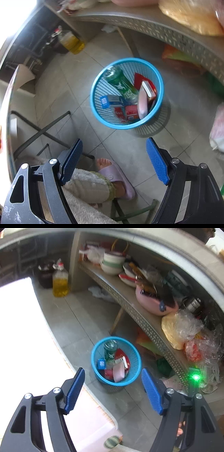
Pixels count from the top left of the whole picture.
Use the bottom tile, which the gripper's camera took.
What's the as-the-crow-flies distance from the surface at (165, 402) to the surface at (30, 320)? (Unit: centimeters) 28.8 centimetres.
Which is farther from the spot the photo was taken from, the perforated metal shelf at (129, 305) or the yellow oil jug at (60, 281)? The yellow oil jug.
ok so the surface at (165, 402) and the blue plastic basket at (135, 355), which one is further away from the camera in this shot The blue plastic basket at (135, 355).
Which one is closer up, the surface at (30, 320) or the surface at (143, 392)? The surface at (30, 320).
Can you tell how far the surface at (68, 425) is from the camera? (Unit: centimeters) 11.8 centimetres.
